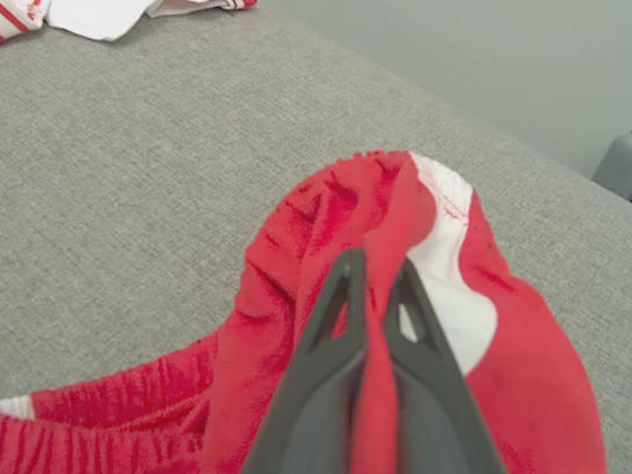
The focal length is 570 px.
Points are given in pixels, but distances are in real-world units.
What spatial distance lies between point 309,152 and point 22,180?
0.387ft

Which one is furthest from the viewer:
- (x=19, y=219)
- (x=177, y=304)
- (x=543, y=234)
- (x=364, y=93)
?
(x=364, y=93)

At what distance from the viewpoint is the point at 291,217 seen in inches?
5.52

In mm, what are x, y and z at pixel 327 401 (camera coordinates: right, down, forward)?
(2, 21, 72)

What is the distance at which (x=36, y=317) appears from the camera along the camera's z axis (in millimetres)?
194

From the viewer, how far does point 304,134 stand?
268mm

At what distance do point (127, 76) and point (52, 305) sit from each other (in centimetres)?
13.4

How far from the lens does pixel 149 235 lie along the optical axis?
0.219m

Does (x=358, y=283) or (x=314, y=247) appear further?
(x=314, y=247)

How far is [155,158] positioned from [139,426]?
12.7 centimetres

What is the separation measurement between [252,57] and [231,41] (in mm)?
21

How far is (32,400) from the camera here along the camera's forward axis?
0.493ft

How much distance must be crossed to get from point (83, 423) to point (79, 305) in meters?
0.057

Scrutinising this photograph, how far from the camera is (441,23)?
572mm

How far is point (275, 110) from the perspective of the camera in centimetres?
27.8

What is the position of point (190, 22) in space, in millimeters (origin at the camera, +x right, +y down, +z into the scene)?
(-73, -125, 331)

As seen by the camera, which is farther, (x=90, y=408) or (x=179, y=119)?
(x=179, y=119)

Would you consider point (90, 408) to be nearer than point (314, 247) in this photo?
No

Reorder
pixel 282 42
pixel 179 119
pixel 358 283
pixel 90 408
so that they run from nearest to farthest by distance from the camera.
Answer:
1. pixel 358 283
2. pixel 90 408
3. pixel 179 119
4. pixel 282 42

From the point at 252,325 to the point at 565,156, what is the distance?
1.701ft

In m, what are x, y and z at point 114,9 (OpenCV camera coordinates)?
(-0.107, -0.122, 0.307)

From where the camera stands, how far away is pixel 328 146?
264mm

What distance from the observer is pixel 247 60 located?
1.016ft
